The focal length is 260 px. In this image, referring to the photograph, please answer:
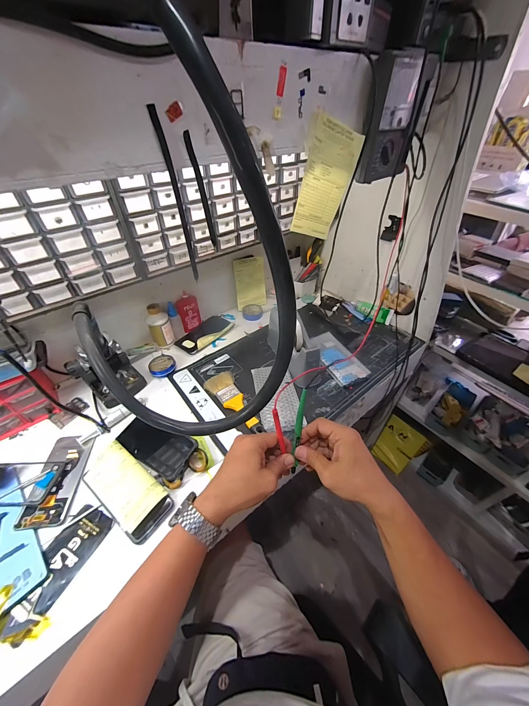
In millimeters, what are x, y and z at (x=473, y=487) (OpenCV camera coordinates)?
(877, 564, 1112)

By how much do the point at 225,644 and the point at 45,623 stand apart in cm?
28.3

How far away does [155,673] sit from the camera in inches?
10.96

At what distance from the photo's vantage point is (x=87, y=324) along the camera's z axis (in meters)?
0.350

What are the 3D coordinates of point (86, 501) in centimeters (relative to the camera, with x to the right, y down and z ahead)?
(-30.3, 25.2, 45.1)

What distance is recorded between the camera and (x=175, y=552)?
0.997 feet

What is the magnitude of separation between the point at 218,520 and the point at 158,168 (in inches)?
16.06

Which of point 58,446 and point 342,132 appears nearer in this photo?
point 342,132

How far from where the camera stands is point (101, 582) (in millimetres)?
388

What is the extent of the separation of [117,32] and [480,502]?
158.9cm

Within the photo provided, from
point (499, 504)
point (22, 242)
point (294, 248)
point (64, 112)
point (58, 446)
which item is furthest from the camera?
point (499, 504)

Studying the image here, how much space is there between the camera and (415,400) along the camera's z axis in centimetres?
112.2

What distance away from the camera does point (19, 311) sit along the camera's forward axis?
413mm

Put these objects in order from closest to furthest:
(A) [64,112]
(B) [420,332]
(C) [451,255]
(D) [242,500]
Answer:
(A) [64,112] → (D) [242,500] → (C) [451,255] → (B) [420,332]

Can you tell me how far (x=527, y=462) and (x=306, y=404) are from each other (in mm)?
882

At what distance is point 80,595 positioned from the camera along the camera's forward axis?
0.374 m

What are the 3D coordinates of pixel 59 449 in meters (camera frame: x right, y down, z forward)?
(-0.397, 0.187, 0.513)

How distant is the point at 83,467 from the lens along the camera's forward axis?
490 mm

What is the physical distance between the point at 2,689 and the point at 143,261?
1.977 feet

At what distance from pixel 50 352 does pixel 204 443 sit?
14.52 inches

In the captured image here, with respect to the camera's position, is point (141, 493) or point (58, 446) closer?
point (141, 493)

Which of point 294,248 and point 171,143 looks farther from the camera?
point 294,248

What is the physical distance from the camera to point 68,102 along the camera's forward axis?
8.51 inches
